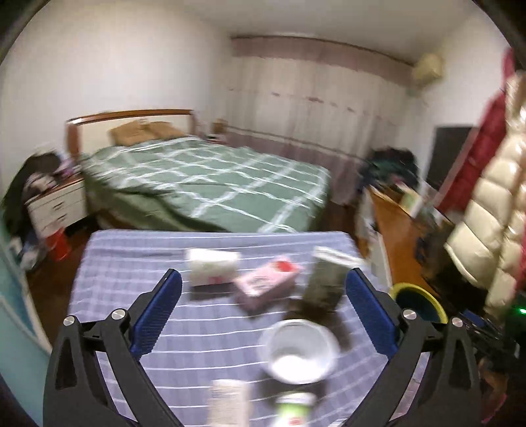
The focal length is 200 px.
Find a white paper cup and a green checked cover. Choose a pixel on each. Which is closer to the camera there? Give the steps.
White paper cup: at (210, 269), depth ≈ 32.0 cm
Green checked cover: at (210, 183), depth ≈ 125.3 cm
Comparison: 32.0 < 125.3
Answer: white paper cup
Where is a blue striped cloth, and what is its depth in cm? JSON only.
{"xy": [137, 263], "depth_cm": 34.4}
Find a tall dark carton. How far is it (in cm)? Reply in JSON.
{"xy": [325, 282], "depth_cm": 29.6}
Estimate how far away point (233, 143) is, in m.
3.284
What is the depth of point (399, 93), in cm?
204.0
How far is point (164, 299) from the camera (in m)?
0.085
